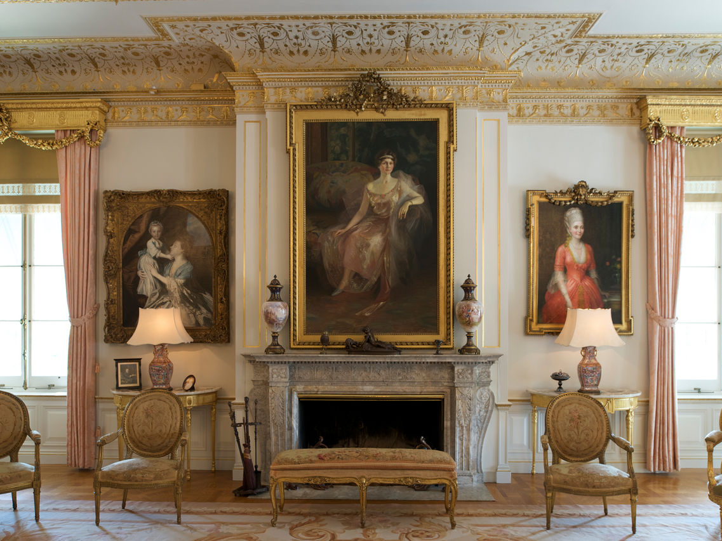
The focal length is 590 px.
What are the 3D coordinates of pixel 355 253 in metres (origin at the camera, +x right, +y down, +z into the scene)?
(-0.06, -0.18, 6.25)

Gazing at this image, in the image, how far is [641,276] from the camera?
270 inches

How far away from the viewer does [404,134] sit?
627 cm

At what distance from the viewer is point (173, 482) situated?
16.3 ft

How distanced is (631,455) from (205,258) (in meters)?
4.79

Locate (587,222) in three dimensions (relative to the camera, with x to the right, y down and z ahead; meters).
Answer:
(2.61, -0.55, 6.83)

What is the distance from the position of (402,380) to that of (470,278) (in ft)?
4.11

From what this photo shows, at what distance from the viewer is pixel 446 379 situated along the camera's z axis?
6020 millimetres

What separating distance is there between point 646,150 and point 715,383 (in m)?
2.92

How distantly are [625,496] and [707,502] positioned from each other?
0.71m

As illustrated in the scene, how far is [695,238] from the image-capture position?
23.6 feet

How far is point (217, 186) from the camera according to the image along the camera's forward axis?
692 cm

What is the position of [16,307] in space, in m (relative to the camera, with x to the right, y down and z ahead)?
(-4.27, 0.46, 7.27)

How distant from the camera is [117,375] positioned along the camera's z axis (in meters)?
6.63

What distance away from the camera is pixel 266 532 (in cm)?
478

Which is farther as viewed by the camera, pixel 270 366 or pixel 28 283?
pixel 28 283

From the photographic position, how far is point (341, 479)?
4.96 metres

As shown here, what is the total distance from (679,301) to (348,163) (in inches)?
167

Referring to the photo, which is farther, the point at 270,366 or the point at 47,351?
the point at 47,351

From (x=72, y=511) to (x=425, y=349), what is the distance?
3668 millimetres
